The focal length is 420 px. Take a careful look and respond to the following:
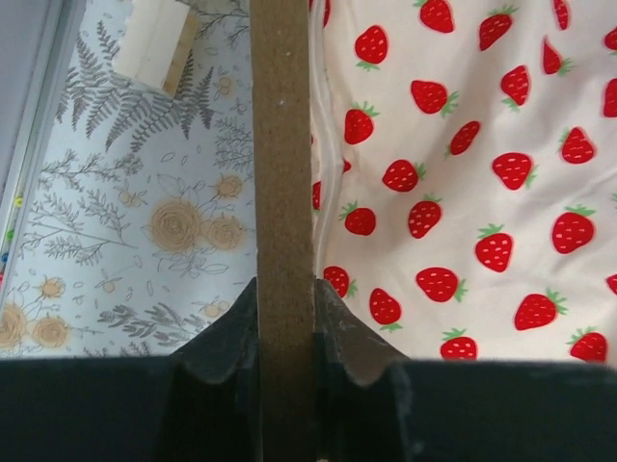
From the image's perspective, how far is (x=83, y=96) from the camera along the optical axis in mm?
331

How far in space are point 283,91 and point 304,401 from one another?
67 millimetres

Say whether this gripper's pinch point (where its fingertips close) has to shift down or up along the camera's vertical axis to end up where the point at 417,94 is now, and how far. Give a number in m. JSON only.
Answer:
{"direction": "up", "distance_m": 0.095}

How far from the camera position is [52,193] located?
0.336 m

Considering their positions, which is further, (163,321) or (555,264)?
(163,321)

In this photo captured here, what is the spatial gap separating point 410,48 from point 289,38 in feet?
0.523

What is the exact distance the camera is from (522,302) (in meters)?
0.213

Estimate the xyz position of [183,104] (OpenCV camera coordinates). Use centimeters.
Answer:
(-10.2, -10.3, 33.5)

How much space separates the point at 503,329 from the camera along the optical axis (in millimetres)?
216

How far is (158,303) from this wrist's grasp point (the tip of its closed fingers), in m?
0.237

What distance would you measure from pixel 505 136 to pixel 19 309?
0.386m

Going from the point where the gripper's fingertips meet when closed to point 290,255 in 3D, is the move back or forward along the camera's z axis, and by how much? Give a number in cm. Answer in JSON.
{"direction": "back", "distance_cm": 5.9}

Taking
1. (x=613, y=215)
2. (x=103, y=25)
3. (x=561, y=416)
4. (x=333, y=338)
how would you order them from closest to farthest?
(x=561, y=416)
(x=333, y=338)
(x=613, y=215)
(x=103, y=25)

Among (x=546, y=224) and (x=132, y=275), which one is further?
(x=132, y=275)

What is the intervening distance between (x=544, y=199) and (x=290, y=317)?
0.571 ft

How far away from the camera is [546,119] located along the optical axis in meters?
0.207

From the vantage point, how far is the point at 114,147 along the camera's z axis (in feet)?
1.100

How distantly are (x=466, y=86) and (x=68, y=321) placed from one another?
0.349m

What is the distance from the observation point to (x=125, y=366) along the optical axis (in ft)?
0.106

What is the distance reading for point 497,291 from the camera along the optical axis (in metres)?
0.215

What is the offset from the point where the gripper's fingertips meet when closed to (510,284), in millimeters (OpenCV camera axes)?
(109, 7, 65)

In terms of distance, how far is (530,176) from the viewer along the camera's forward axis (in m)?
0.210

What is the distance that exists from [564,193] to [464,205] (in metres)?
0.047

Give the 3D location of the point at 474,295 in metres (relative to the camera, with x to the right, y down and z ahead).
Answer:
(0.087, 0.034, 0.218)

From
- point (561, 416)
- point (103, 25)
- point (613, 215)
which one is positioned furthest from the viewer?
point (103, 25)

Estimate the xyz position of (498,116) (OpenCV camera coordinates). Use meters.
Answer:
(0.097, -0.058, 0.213)

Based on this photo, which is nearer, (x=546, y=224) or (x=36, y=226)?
(x=546, y=224)
